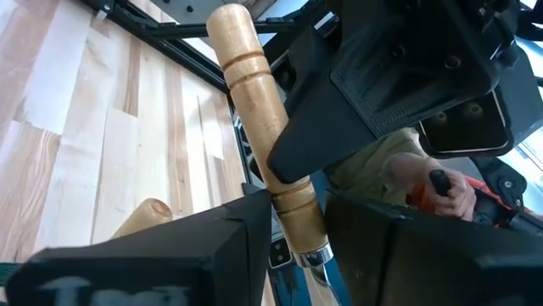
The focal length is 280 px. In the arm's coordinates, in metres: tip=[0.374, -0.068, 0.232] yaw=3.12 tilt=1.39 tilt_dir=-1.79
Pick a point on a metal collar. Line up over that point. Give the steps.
Metal collar: pixel (315, 257)
Spot straight below the gripper: (298, 203)
Error right in the image ≈ 0.013 m
Error up in the image ≈ -0.016 m
Image right, in the arm's axes = (cos(yaw), sin(yaw)) = (cos(3.12), sin(3.12)) = (-1.000, 0.022)
Image up, in the arm's axes = (-sin(yaw), cos(yaw)) = (-0.022, -1.000)
Move = error right × image right + error up × image up = 0.013 × (-1.000, 0.022) + (-0.016) × (-0.022, -1.000) = (-0.013, 0.016) m
New position = tip + move = (0.374, -0.068) + (-0.013, 0.016) = (0.361, -0.052) m
Length of the move = √((-0.013)² + 0.016²) = 0.021 m
Lined up before moving (within 0.02 m)? 0.021 ≥ 0.02, so no
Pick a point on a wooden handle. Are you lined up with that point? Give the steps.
Wooden handle: pixel (255, 94)
Spot straight below the gripper: (298, 203)
Error right in the image ≈ -0.040 m
Error up in the image ≈ 0.014 m
Image right, in the arm's axes = (cos(yaw), sin(yaw)) = (cos(3.12), sin(3.12)) = (-1.000, 0.022)
Image up, in the arm's axes = (-sin(yaw), cos(yaw)) = (-0.022, -1.000)
Move = error right × image right + error up × image up = -0.040 × (-1.000, 0.022) + 0.014 × (-0.022, -1.000) = (0.040, -0.015) m
New position = tip + move = (0.374, -0.068) + (0.040, -0.015) = (0.414, -0.083) m
Length of the move = √(0.040² + (-0.015)²) = 0.043 m
Lined up (within 0.02 m)? 0.043 ≥ 0.02, so no
